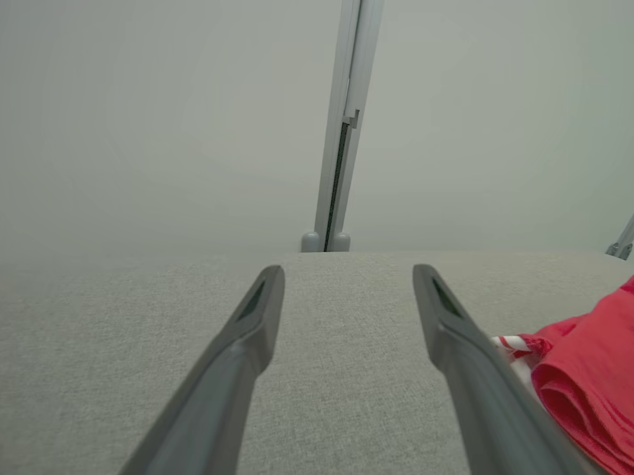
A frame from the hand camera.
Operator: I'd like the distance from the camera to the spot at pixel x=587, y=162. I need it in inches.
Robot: 31.1 in.
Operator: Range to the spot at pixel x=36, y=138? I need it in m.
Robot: 0.546 m.
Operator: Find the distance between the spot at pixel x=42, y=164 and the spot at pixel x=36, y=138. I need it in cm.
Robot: 4.2 cm.
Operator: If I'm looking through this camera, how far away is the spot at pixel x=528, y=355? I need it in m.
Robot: 0.231 m.
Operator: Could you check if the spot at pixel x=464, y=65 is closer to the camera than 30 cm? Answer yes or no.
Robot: No.
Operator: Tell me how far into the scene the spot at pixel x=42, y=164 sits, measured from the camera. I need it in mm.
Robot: 565 mm.
